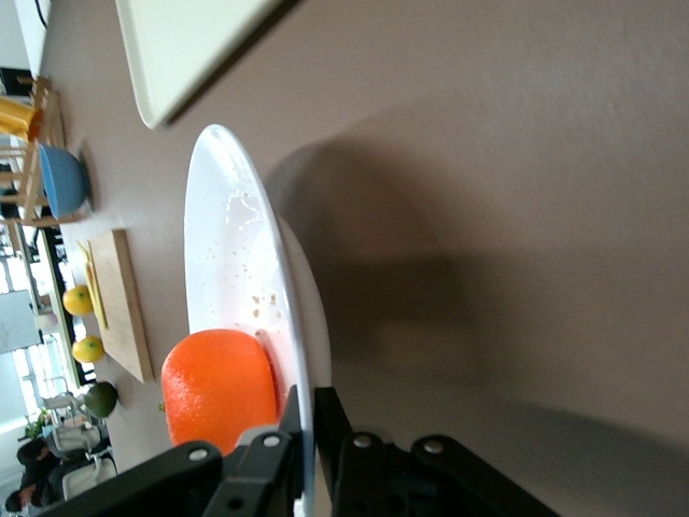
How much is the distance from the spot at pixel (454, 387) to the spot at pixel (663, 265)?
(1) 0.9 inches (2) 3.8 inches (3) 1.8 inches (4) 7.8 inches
2
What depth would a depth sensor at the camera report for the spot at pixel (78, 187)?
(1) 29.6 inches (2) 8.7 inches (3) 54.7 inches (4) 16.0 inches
1
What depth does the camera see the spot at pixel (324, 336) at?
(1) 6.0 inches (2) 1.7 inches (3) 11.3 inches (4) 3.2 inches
1
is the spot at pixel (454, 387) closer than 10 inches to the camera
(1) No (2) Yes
2
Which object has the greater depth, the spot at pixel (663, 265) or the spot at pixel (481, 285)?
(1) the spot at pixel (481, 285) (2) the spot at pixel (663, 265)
1
